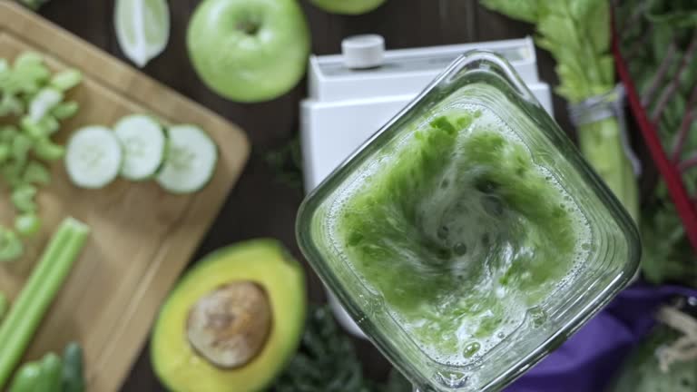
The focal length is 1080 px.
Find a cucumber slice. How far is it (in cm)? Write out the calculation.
Position in the image: (188, 160)
Opposite edges: (178, 192), (197, 127)
Size in the image = sqrt((197 - 178)**2 + (192 - 127)**2) = 68 px
Real size ~ 3.9 cm
Distance from the camera = focal length * real size / size in the image = 1080 * 3.9 / 68 = 61.9 cm
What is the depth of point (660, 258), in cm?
61.7
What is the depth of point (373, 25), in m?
0.645
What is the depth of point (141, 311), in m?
0.629
